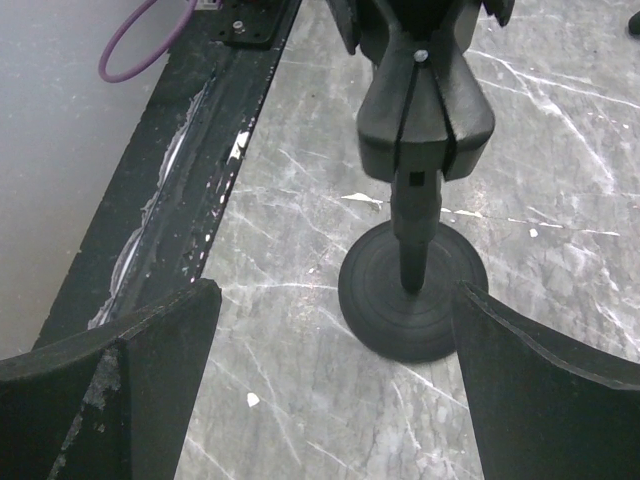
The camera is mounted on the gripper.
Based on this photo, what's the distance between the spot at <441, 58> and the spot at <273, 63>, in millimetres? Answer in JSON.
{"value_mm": 356}
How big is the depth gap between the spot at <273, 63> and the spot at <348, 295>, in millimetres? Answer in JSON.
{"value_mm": 116}
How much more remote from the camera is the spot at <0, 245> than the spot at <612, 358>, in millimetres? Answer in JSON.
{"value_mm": 337}
